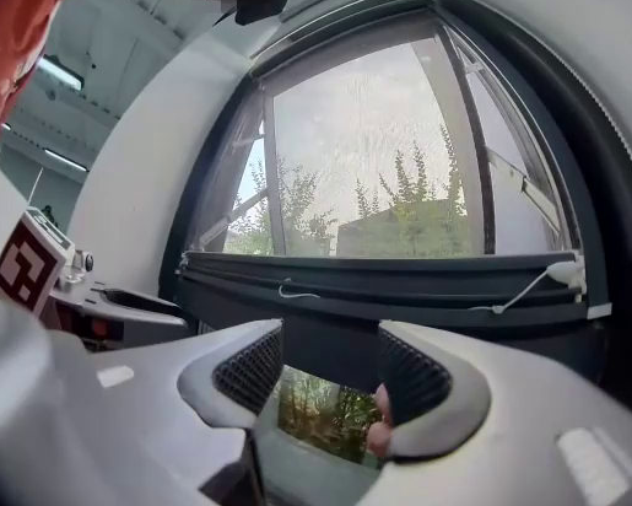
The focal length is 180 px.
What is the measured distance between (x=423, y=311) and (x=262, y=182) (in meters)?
0.669

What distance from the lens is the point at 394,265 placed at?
0.137 m

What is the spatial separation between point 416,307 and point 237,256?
262 mm

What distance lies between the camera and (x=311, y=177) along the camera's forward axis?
59.8 centimetres

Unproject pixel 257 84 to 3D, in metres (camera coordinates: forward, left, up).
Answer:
(0.544, 0.244, 0.647)

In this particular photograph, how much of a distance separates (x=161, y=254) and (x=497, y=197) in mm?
809

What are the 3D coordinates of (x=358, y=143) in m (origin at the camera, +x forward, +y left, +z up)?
(0.486, -0.125, 0.325)

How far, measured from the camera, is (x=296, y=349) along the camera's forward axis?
0.675ft

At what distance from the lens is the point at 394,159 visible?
17.43 inches

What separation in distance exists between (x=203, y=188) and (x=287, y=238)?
0.342 m

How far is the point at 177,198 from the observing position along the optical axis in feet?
1.379

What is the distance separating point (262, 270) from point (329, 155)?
18.06 inches

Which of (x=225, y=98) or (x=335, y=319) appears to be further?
(x=225, y=98)

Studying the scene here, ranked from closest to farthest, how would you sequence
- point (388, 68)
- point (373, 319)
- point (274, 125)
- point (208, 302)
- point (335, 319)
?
point (373, 319), point (335, 319), point (208, 302), point (388, 68), point (274, 125)

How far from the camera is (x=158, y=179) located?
1.217 feet

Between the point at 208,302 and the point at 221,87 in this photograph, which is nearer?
the point at 208,302

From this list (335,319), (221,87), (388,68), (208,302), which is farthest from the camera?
(221,87)

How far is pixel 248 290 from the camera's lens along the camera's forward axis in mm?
255

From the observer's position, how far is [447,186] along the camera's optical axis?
384 millimetres

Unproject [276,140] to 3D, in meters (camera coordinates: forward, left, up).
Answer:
(0.658, 0.163, 0.442)

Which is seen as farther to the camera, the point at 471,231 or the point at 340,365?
the point at 471,231

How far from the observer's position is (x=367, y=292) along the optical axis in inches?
6.36

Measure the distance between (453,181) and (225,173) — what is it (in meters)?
0.638
